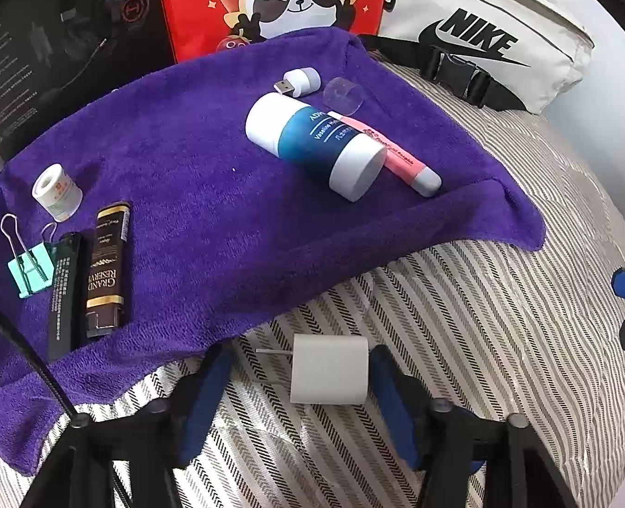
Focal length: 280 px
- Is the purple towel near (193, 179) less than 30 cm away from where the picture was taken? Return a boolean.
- True
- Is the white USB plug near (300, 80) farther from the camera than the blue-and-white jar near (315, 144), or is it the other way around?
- The more distant is the white USB plug.
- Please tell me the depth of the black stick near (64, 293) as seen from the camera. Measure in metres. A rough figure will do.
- That's 0.11 m.
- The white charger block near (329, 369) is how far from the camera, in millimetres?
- The camera is 95 mm from the white charger block near (329, 369).
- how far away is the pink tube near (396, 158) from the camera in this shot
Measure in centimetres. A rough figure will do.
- The camera is 16 cm from the pink tube near (396, 158).
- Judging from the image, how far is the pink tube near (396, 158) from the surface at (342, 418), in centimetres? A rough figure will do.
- Around 15 cm.
